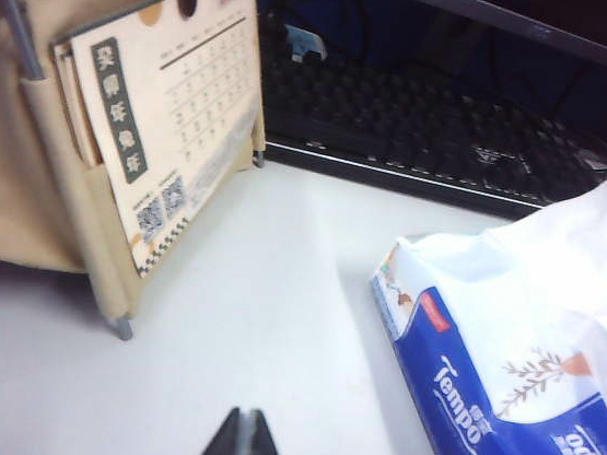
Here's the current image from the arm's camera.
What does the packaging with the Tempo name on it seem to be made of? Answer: Soft plastic film
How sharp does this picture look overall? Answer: Slightly soft and grainy
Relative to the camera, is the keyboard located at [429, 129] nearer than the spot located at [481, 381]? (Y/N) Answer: N
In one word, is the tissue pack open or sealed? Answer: Open
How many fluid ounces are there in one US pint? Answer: There are 16 US fluid ounces in one US pint.
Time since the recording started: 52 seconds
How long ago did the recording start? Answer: The recording started 52 seconds ago.
